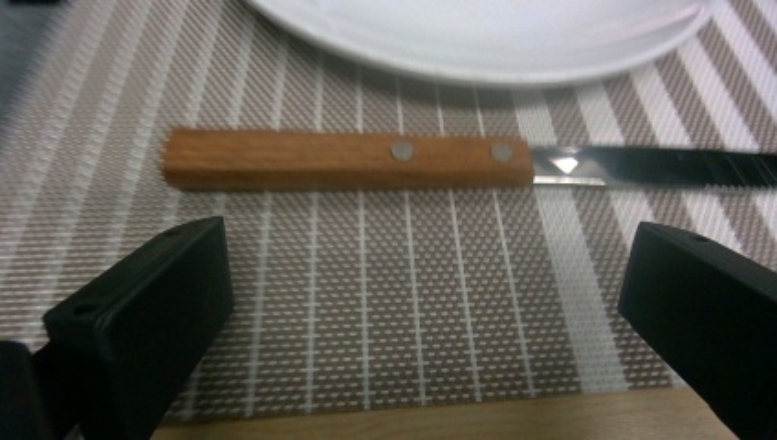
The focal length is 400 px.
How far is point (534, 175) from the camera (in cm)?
11.1
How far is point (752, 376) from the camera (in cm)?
6.1
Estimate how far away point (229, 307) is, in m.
0.095
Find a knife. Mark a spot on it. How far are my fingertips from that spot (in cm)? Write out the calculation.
Where the fingertips would meet: pixel (422, 246), depth ≈ 11.4 cm
Knife: pixel (350, 160), depth ≈ 10.6 cm
Ahead = object depth − fingertip depth = 10.6 − 11.4 = -0.8 cm
Right of the fingertips ≈ -2.0 cm
Down from the fingertips ≈ -2.3 cm
Total distance = √(ahead² + right² + down²) = √((-0.8)² + (-2.0)² + (-2.3)²) = 3.2 cm
